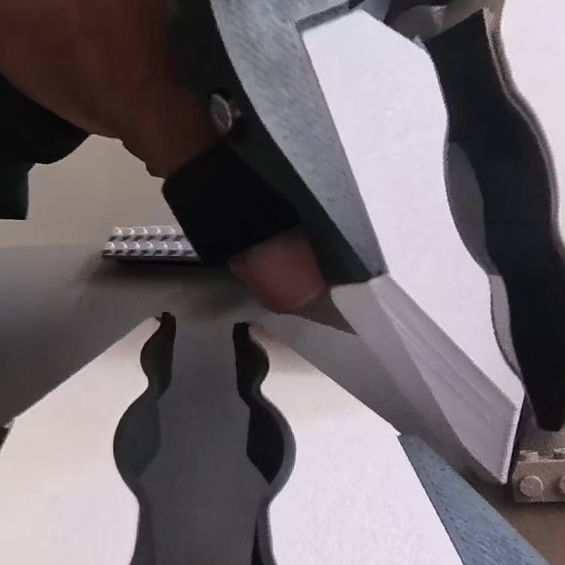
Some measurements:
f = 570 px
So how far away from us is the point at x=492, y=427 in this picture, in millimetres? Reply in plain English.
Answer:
I'd estimate 123 mm.
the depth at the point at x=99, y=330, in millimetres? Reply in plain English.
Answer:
The depth is 240 mm.
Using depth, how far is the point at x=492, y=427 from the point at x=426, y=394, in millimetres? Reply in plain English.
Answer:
About 17 mm.
